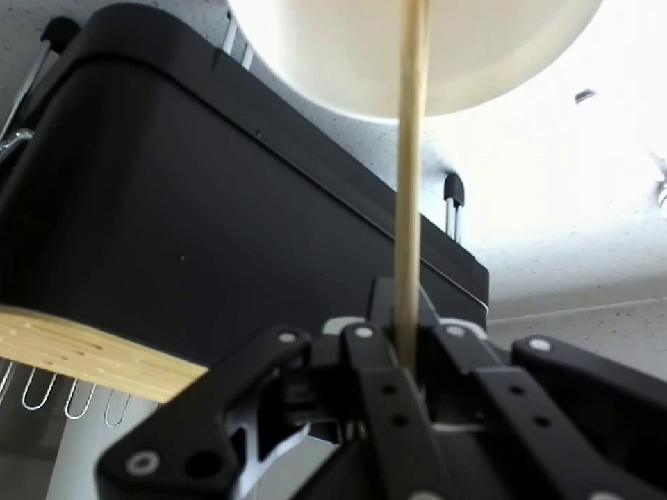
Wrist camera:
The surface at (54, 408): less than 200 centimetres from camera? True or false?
true
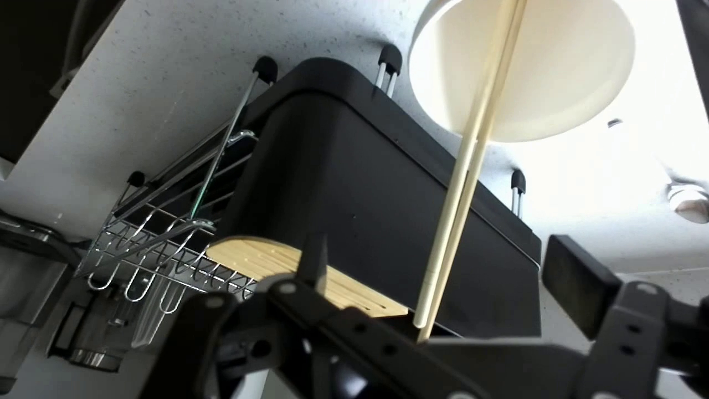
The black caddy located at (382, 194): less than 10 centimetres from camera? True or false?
false
